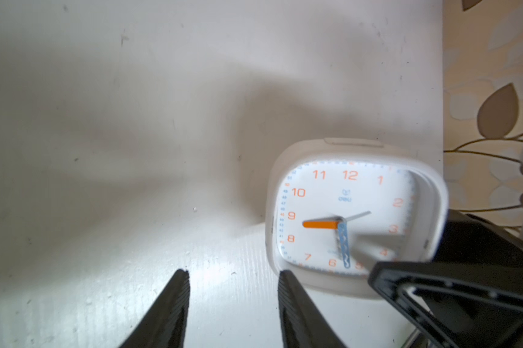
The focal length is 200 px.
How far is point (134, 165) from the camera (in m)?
0.125
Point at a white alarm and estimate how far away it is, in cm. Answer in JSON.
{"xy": [358, 202], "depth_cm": 13.6}
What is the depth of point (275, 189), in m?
0.124
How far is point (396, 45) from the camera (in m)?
0.331
